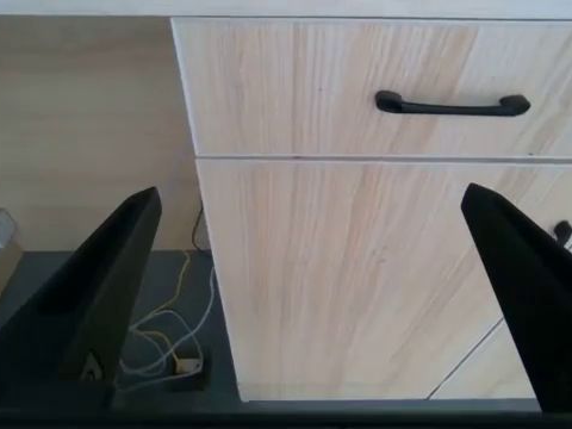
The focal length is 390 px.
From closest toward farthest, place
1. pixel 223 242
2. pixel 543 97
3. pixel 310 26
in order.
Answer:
pixel 310 26, pixel 543 97, pixel 223 242

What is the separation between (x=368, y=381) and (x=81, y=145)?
3.112 feet

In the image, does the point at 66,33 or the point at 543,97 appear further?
the point at 66,33

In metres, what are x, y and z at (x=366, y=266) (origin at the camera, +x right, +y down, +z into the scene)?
(0.120, 0.079, 0.583)

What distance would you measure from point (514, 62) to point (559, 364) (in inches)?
12.70

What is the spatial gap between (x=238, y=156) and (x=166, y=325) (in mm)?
847

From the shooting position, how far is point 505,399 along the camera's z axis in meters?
1.03

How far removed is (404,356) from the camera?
0.87 meters

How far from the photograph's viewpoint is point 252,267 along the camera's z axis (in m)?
0.57

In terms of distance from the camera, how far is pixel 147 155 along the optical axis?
3.368ft

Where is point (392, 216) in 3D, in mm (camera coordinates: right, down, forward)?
(133, 3, 490)

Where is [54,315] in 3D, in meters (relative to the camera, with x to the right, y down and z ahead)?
(-0.044, 0.019, 0.073)

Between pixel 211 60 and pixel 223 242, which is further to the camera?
pixel 223 242

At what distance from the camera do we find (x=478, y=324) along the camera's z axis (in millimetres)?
760

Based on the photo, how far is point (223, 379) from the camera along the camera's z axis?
103.0 centimetres

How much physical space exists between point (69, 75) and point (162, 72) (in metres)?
0.20

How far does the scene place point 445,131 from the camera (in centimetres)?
38.2

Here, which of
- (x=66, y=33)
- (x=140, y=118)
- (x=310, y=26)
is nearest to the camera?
(x=310, y=26)

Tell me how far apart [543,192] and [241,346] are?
561 millimetres

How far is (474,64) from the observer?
1.064 feet

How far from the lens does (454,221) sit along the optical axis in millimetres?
506

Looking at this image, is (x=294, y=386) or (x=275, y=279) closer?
(x=275, y=279)

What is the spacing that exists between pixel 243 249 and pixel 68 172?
77.9 cm
